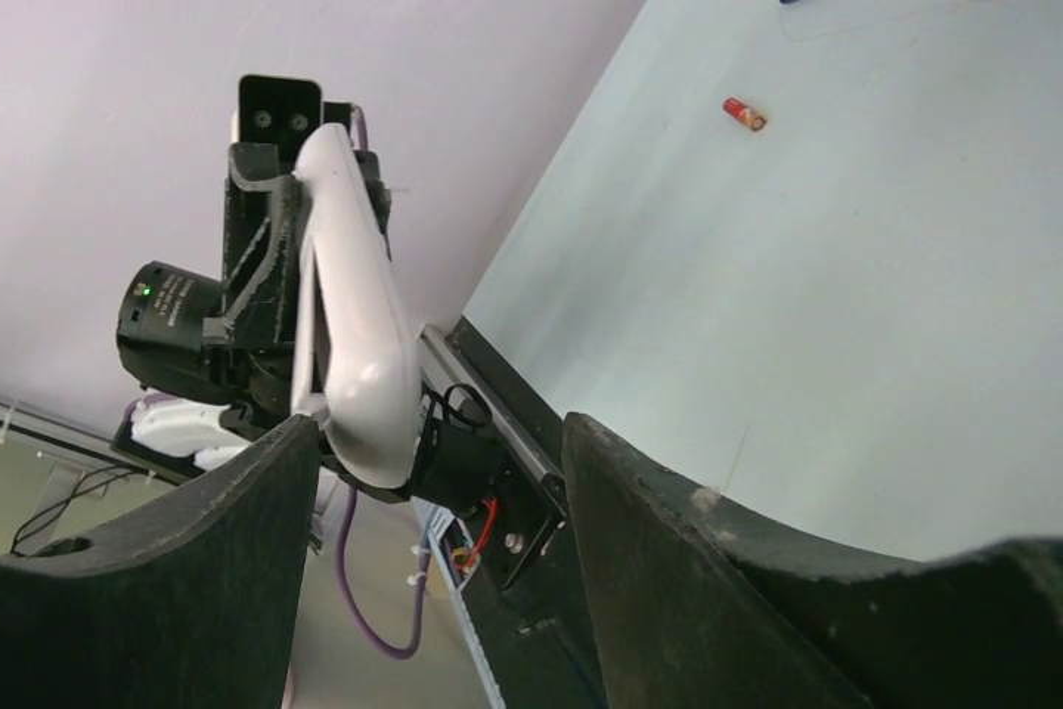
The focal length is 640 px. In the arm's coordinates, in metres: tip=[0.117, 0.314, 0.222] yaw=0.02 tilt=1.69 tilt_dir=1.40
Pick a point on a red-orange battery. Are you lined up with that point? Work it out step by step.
Red-orange battery: at (747, 117)
Going straight down, the gripper lands at: (440, 429)
Offset right in the picture ~ 0.087 m
Offset up in the picture ~ 0.321 m
Picture right, in the arm's axes = (cos(yaw), sin(yaw)) = (cos(0.02), sin(0.02)) = (1.000, 0.020)
Picture up, in the arm's axes = (-sin(yaw), cos(yaw)) = (-0.020, 1.000)
Move = offset right * picture right + offset up * picture up = 0.087 * (1.000, 0.020) + 0.321 * (-0.020, 1.000) = (0.081, 0.323) m
Goal = tip + move = (0.117, 0.314) + (0.081, 0.323) = (0.198, 0.637) m
Length of the move = sqrt(0.081**2 + 0.323**2) = 0.333 m
Lined up (within 0.02 m)? 0.333 >= 0.02, so no
